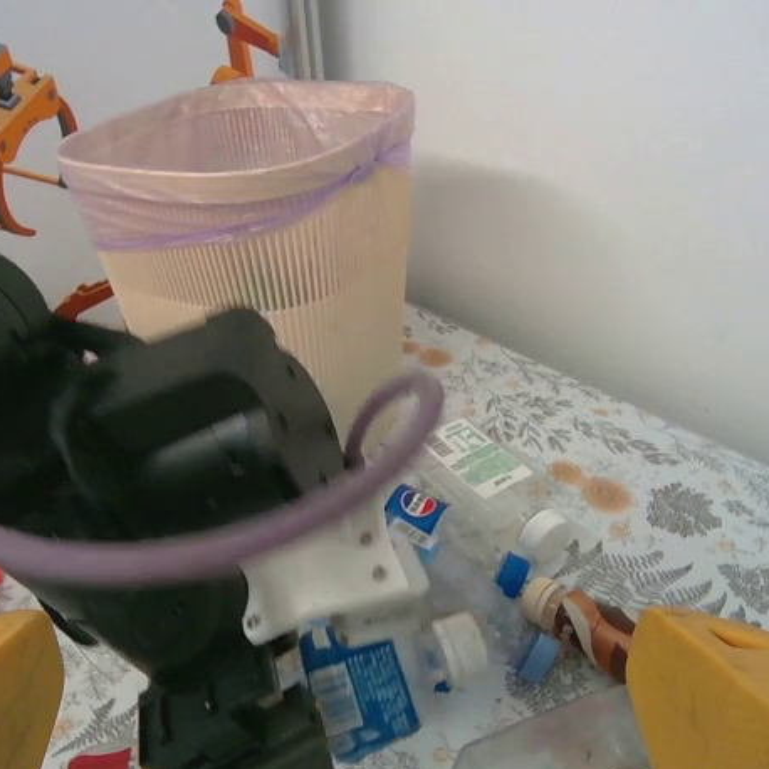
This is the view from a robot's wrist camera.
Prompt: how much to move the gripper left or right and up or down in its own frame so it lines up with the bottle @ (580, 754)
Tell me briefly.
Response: Move the gripper 138 mm right and 280 mm down.

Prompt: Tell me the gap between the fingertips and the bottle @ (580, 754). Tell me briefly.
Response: Roughly 361 mm.

